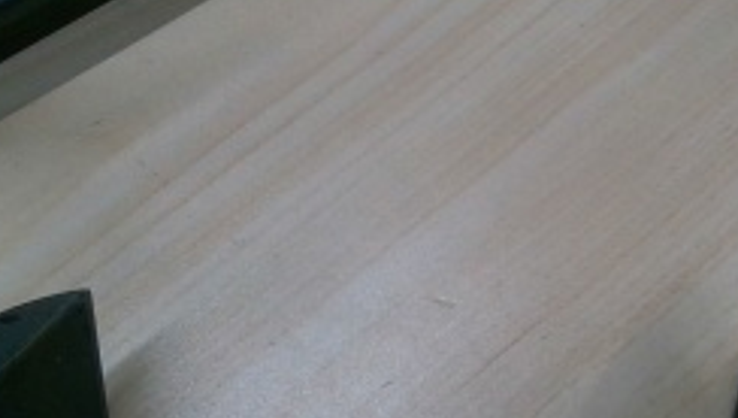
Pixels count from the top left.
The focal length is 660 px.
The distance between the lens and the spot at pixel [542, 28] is 0.189 meters.
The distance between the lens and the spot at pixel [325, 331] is 0.137 meters.
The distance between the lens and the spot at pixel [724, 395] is 0.131 meters.
